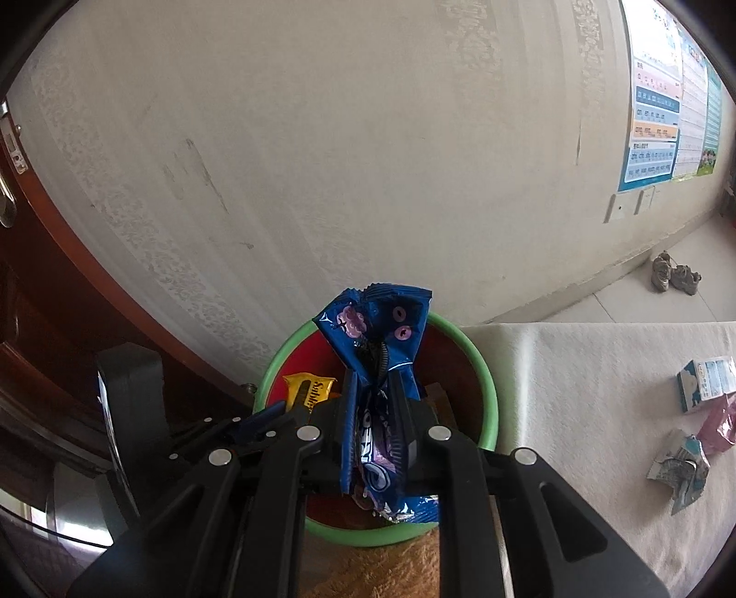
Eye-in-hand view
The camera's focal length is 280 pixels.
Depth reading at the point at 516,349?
Depth: 10.0 inches.
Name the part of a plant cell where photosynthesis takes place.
The chloroplast
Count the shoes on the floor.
Two
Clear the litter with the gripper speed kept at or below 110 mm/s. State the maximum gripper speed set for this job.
110 mm/s
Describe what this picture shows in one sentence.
A black gripper holds a crumpled blue wrapper over a green-rimmed bin, beside a surface covered in white cloth with a small box and crumpled wrappers on it.
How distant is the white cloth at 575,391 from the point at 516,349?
Best guess: 3.1 inches.
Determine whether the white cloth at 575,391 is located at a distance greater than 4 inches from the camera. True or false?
True.
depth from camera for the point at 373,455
It's roughly 4.1 inches from the lens.
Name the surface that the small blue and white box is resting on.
The white cloth
